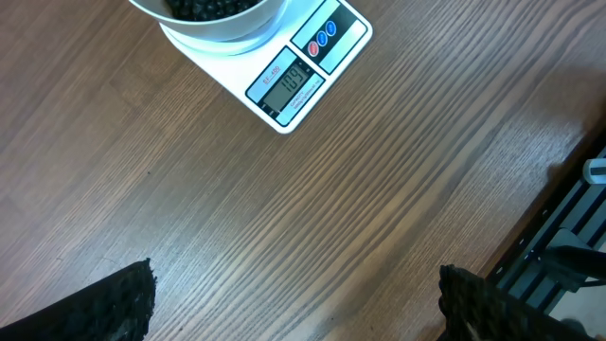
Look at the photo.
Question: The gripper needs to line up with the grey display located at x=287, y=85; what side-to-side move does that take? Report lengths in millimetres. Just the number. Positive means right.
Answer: -18

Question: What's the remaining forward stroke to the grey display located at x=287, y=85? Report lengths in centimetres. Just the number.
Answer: 25.4

